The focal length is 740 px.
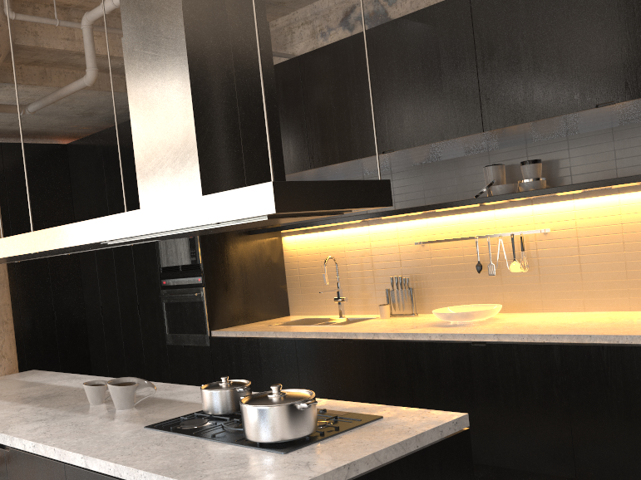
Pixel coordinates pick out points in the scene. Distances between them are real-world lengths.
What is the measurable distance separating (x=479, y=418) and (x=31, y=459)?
9.20ft

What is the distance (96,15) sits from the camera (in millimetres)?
5098

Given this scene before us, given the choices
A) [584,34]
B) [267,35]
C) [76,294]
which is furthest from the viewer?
[76,294]

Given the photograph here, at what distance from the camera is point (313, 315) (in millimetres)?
7002

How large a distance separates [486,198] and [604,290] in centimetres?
100

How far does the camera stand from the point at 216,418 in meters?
2.91

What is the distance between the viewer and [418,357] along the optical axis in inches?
194

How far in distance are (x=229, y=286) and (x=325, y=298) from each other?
899 mm

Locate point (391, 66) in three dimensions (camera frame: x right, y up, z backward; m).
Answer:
(0.47, 1.15, -4.93)

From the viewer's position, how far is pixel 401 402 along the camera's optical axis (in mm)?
5044

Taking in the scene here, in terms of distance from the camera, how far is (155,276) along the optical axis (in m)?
7.00

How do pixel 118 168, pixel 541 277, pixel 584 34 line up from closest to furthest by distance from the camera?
1. pixel 584 34
2. pixel 541 277
3. pixel 118 168

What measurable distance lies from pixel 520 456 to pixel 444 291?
176 centimetres

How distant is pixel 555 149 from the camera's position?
17.3 feet

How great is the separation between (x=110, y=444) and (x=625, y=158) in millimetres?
3809

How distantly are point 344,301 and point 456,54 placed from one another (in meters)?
2.59

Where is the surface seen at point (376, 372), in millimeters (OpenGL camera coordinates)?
(391, -934, -5187)

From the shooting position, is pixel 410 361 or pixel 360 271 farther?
pixel 360 271

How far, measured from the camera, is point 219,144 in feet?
8.22

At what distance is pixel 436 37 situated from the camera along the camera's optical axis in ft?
15.3

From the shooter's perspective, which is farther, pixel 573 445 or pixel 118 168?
pixel 118 168

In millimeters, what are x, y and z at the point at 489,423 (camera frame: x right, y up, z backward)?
(1042, -1140, -4587)

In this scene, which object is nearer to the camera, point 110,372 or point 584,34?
point 584,34
